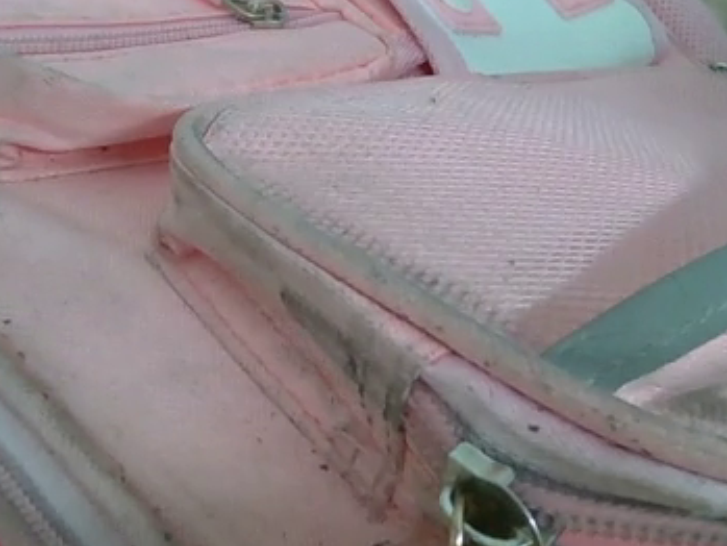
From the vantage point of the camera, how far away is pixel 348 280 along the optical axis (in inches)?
4.25

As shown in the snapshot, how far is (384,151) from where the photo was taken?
0.132 meters

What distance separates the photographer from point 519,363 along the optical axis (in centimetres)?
9.3

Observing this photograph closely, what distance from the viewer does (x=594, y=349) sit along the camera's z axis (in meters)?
0.104

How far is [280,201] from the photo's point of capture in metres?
0.120

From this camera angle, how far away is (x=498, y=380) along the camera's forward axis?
9.4 centimetres

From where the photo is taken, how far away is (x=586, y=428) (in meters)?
0.088

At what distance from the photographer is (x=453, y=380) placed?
9.5cm

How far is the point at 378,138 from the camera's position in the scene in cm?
13.4

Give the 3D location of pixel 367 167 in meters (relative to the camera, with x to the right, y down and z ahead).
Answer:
(0.001, -0.016, 0.129)

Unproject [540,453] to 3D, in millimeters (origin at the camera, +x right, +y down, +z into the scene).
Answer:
(19, 20, 87)

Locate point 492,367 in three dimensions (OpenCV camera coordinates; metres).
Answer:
(0.015, 0.011, 0.094)

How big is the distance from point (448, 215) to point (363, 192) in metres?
0.013
